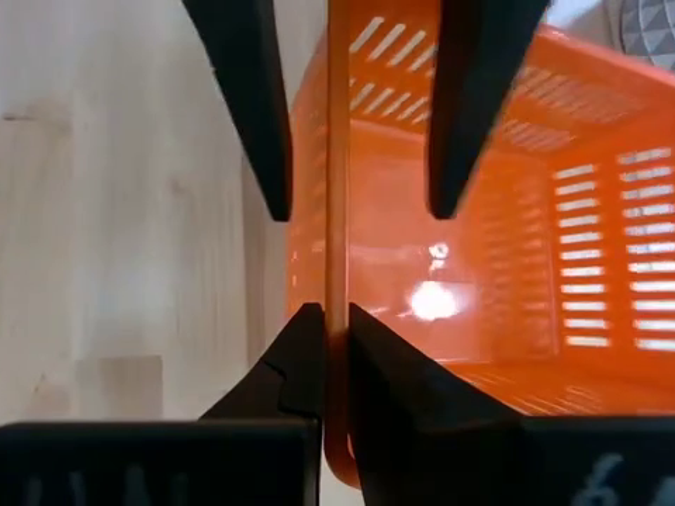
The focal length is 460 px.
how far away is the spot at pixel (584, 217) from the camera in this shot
0.244 metres.
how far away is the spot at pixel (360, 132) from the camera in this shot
0.214 metres.
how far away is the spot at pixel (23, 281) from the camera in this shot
0.211 metres.
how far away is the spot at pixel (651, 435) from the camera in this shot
0.038 metres.
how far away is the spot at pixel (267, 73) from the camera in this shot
0.089 metres.
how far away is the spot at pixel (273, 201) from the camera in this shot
0.101 metres.
